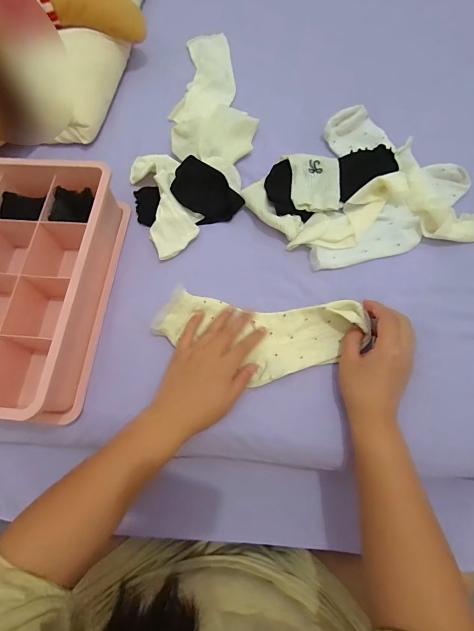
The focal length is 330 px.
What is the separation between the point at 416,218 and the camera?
426 millimetres

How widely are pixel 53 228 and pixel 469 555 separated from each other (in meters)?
0.63

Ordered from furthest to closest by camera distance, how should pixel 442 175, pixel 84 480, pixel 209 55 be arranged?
pixel 209 55 → pixel 442 175 → pixel 84 480

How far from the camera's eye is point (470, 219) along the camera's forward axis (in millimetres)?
419

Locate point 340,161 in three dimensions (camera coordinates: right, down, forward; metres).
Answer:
(0.143, -0.211, 0.455)

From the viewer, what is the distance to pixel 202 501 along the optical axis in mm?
441

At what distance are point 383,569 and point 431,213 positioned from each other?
1.287ft

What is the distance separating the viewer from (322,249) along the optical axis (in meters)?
0.42

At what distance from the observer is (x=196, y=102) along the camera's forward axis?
507mm

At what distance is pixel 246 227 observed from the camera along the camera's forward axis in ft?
1.48

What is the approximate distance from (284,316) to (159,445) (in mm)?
199

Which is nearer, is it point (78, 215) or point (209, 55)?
point (78, 215)

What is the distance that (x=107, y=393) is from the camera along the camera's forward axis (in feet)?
1.24

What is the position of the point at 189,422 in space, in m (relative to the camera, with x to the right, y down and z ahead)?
(-0.049, 0.111, 0.342)

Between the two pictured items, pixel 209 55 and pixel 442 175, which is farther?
pixel 209 55

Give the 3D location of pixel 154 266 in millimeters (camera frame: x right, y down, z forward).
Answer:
(-106, -63, 422)

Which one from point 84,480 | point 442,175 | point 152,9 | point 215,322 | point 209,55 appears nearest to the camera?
point 84,480

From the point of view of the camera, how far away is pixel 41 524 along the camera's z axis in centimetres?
31.0

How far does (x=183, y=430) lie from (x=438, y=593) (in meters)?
0.27

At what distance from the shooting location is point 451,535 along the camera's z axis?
0.39 metres

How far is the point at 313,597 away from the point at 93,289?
454 millimetres

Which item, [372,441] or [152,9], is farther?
[152,9]
